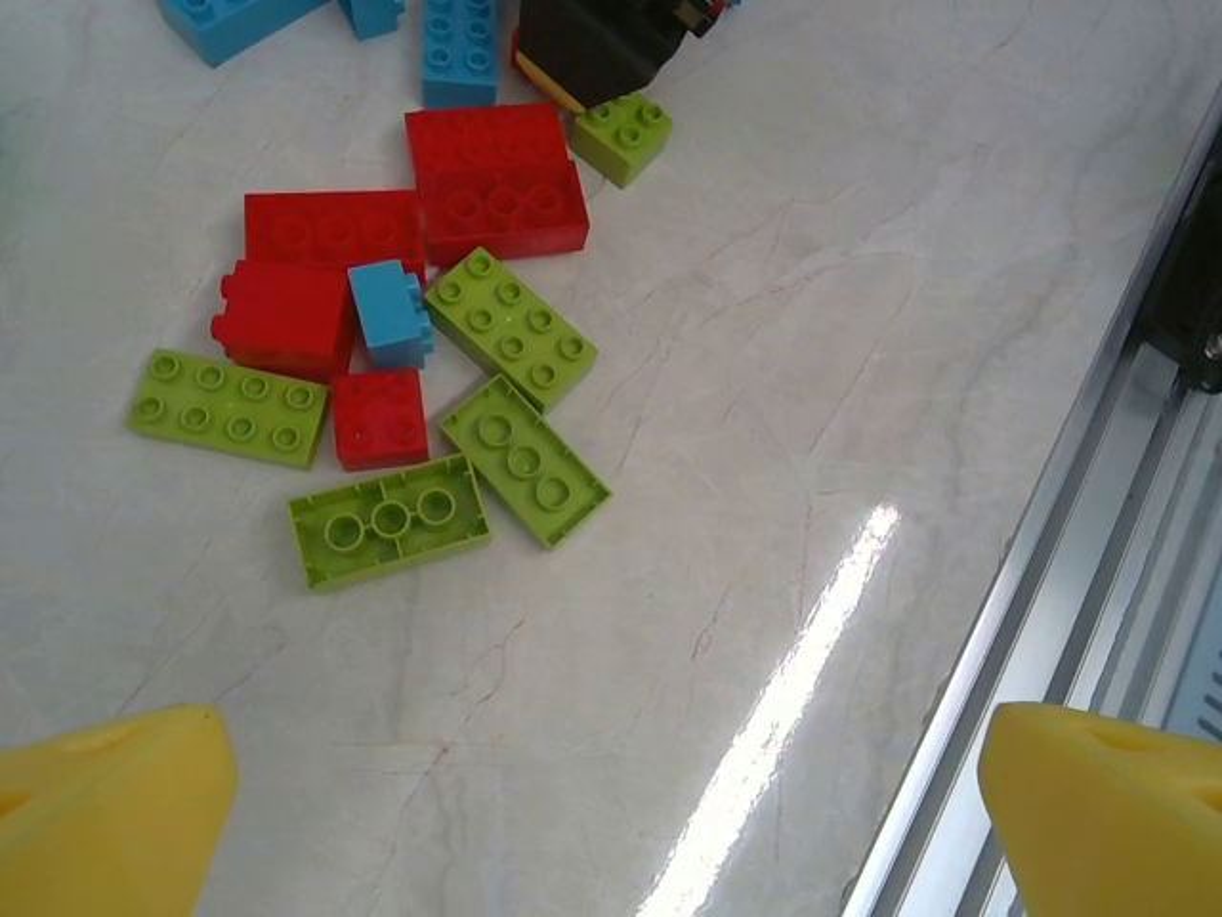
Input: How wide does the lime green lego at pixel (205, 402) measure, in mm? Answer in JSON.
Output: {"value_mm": 31}
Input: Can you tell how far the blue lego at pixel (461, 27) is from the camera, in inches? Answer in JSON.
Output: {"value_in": 12.6}
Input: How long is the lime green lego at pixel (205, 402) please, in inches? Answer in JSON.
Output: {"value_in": 2.5}
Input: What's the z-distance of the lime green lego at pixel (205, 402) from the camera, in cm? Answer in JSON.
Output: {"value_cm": 26.8}
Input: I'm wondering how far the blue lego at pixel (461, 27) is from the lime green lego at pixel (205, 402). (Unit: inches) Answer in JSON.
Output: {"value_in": 7.5}
